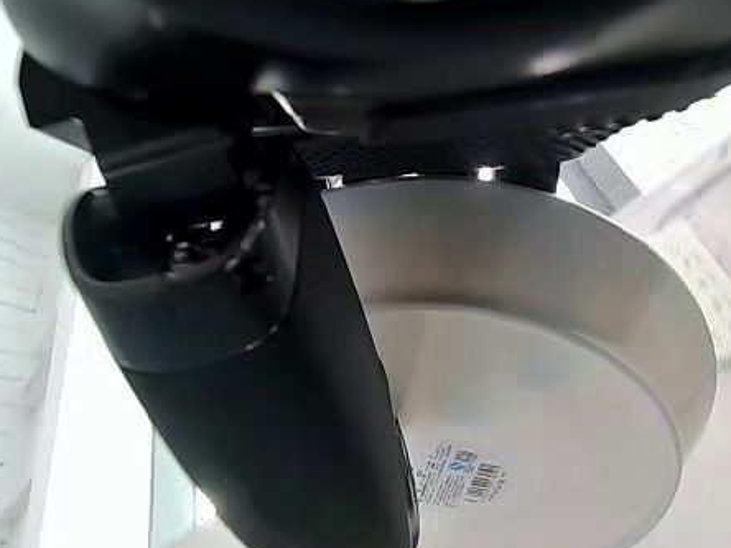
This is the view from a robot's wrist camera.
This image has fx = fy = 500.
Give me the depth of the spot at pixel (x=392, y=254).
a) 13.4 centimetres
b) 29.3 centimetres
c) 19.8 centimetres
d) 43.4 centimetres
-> a
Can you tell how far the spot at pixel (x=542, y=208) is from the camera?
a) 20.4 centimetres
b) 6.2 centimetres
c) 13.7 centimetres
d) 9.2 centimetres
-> c
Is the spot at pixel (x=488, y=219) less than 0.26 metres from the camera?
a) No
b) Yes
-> b
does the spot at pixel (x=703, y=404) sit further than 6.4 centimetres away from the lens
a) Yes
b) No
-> a
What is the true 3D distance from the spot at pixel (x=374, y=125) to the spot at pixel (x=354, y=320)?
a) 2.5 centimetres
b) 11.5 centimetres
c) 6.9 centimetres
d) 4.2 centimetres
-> a
